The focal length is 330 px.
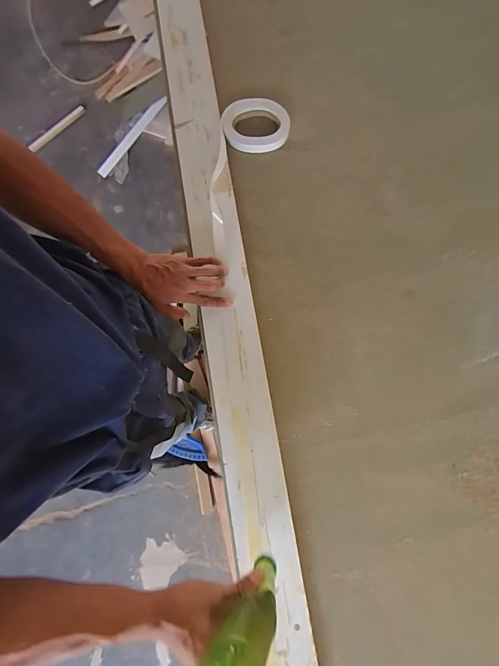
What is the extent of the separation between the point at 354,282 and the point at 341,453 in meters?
0.30

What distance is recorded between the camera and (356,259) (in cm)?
59.9

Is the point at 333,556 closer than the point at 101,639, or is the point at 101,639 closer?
the point at 101,639

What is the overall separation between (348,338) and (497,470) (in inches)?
12.69

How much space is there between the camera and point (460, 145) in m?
0.59

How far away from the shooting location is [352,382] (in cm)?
57.6

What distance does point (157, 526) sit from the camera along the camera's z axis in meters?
1.29

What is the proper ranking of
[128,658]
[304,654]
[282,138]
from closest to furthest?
[304,654], [282,138], [128,658]

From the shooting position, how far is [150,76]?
4.703 feet

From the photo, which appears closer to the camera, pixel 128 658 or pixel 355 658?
pixel 355 658

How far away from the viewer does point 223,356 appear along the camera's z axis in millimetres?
579

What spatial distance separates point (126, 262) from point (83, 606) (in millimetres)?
416

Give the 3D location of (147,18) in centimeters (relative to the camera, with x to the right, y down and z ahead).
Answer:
(-35.7, -111.3, 108.6)

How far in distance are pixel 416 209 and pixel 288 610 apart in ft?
2.29

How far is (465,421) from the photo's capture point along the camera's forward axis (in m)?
0.55

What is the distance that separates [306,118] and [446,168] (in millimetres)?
295

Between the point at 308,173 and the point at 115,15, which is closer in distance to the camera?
the point at 308,173

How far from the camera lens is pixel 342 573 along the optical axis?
54.0cm

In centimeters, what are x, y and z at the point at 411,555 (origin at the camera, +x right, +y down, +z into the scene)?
(25.8, 34.4, 53.4)

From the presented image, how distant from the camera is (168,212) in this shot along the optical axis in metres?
1.48

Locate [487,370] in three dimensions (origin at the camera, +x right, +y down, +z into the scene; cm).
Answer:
(41.8, 6.0, 55.6)

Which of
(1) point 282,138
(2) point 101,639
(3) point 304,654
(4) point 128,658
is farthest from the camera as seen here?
(4) point 128,658

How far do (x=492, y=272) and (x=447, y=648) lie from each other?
0.61 meters
